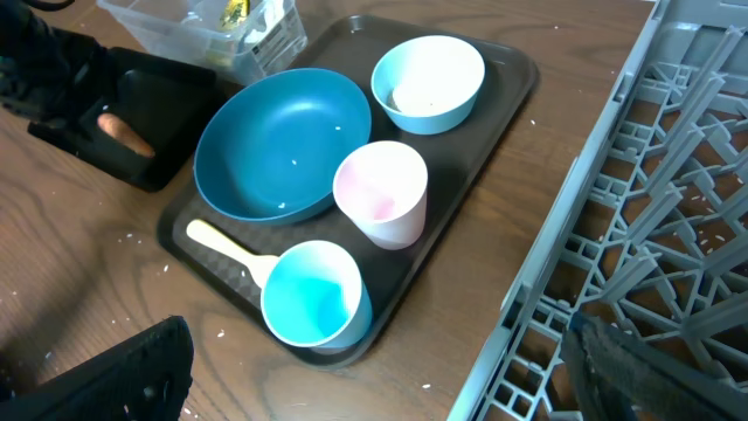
Is the blue cup at column 316, row 299 beyond where the jaws end up after a 90 mm advance along their pointing direction?
=> yes
How big is the sideways gap from the hand to the bowl at column 286, row 129, and which way?
=> left 105 mm
Give the horizontal offset in the image from the fingertips to the blue cup at column 316, row 299.
=> left 49 mm
